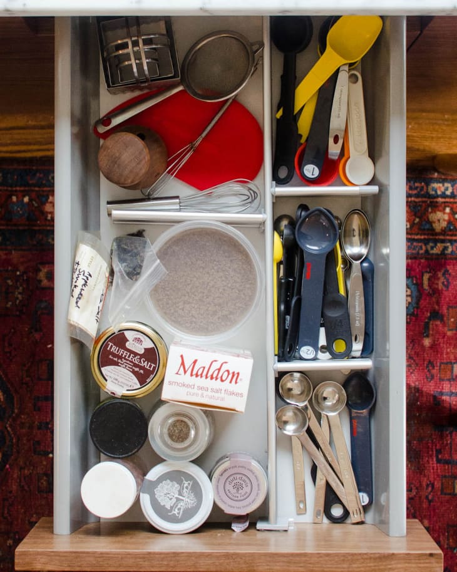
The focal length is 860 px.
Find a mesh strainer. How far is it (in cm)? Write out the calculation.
Position in the image: (202, 74)
Opposite edges: (96, 129), (262, 42)
Size in the image = √((262 - 96)² + (129 - 42)²) = 187 px
Physical size ≈ 18.5 cm
Distance = focal length × physical size / size in the image = 860 × 18.5 / 187 = 85.1 cm
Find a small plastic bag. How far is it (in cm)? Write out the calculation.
Position in the image: (88, 287)
Opposite edges: (83, 343), (92, 235)
Size in the image = √((92 - 83)² + (343 - 235)²) = 108 px
Physical size ≈ 10.2 cm
Distance = focal length × physical size / size in the image = 860 × 10.2 / 108 = 81.2 cm
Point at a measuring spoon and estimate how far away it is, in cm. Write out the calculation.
Position in the image: (286, 124)
Opposite edges: (282, 183), (291, 15)
Size in the image = √((291 - 282)² + (183 - 15)²) = 168 px
Physical size ≈ 16.6 cm
Distance = focal length × physical size / size in the image = 860 × 16.6 / 168 = 85.0 cm
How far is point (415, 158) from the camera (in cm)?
99.7
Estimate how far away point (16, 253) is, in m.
1.00
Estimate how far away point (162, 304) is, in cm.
85.0
